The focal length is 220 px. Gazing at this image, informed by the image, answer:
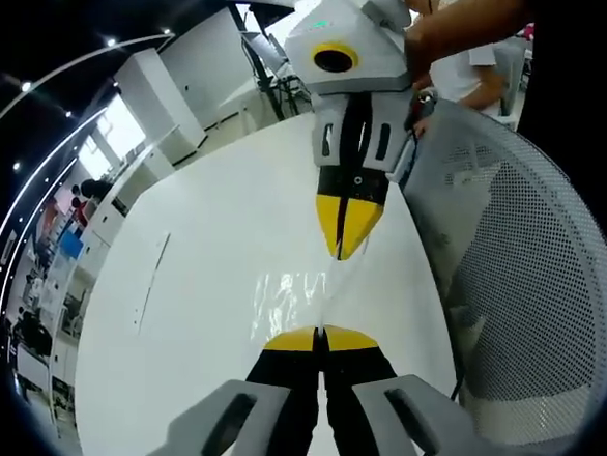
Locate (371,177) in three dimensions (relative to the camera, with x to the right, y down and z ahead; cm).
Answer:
(4.7, -3.5, 14.5)

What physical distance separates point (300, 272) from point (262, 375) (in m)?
0.247

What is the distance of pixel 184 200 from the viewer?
2.100 ft

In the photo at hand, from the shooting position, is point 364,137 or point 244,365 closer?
point 364,137

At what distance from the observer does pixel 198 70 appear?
336.3 cm

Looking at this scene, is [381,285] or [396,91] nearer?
[396,91]

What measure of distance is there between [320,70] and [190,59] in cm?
518.4

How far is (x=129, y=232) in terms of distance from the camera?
0.729 m

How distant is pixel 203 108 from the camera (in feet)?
13.102

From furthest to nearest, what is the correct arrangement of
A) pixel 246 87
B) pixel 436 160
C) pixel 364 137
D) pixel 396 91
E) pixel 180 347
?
pixel 246 87
pixel 180 347
pixel 436 160
pixel 364 137
pixel 396 91

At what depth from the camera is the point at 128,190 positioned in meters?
2.497

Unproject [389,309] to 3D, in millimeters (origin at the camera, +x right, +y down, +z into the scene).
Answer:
(101, 97, 232)

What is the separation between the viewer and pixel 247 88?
202.1 cm

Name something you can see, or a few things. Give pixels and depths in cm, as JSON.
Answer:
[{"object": "table", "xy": [186, 286], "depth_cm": 38.6}, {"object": "zip bag", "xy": [289, 291], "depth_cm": 29.9}]

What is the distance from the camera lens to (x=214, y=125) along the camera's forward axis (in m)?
4.298

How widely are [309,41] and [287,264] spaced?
0.950 feet

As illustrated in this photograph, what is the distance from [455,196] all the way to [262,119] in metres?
2.943

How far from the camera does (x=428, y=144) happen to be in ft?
0.846
